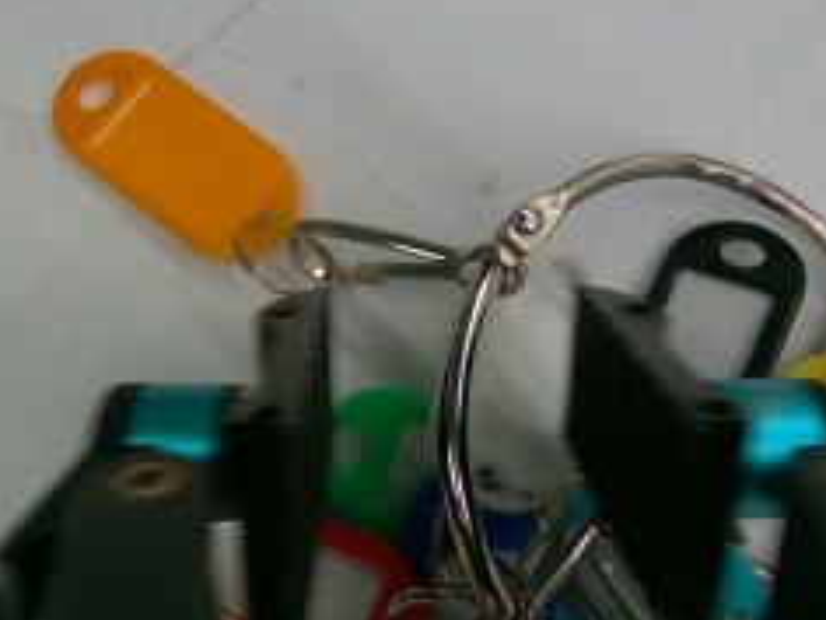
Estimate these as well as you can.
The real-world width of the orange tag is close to 2 cm.
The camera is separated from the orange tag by 13 cm.
